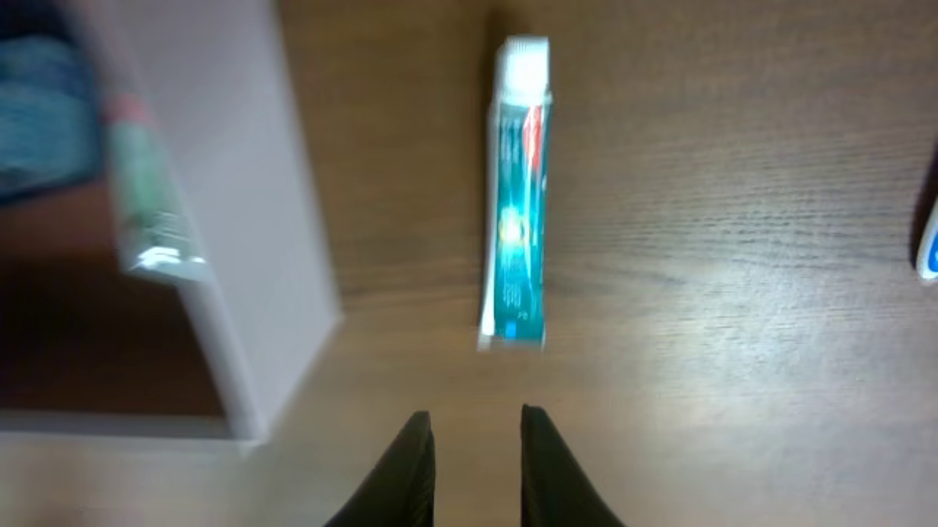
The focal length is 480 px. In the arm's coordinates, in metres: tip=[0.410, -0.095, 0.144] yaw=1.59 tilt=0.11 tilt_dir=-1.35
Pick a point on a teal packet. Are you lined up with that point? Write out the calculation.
Teal packet: pixel (513, 294)
Spot straight below the gripper: (499, 205)
Gap right in the image: about 0.009 m
Gap up in the image: about -0.049 m
Image right, in the arm's axes = (cos(yaw), sin(yaw)) = (cos(1.59), sin(1.59)) = (-0.019, 1.000)
Image up, in the arm's axes = (-sin(yaw), cos(yaw)) = (-1.000, -0.019)
Move = gap right * image right + gap up * image up = 0.009 * (-0.019, 1.000) + (-0.049) * (-1.000, -0.019) = (0.049, 0.010) m
Goal = tip + move = (0.410, -0.095) + (0.049, 0.010) = (0.459, -0.085) m
Length of the move = sqrt(0.049^2 + 0.010^2) = 0.050 m
Lined up (within 0.02 m)? 0.050 >= 0.02, so no
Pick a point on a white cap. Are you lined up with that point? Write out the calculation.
White cap: pixel (525, 50)
Spot straight below the gripper: (499, 205)
Gap right in the image: about 0.008 m
Gap up in the image: about 0.066 m
Image right, in the arm's axes = (cos(yaw), sin(yaw)) = (cos(1.59), sin(1.59)) = (-0.019, 1.000)
Image up, in the arm's axes = (-sin(yaw), cos(yaw)) = (-1.000, -0.019)
Move = gap right * image right + gap up * image up = 0.008 * (-0.019, 1.000) + 0.066 * (-1.000, -0.019) = (-0.066, 0.007) m
Goal = tip + move = (0.410, -0.095) + (-0.066, 0.007) = (0.344, -0.088) m
Length of the move = sqrt((-0.066)^2 + 0.007^2) = 0.066 m
Lined up (within 0.02 m)? 0.066 >= 0.02, so no
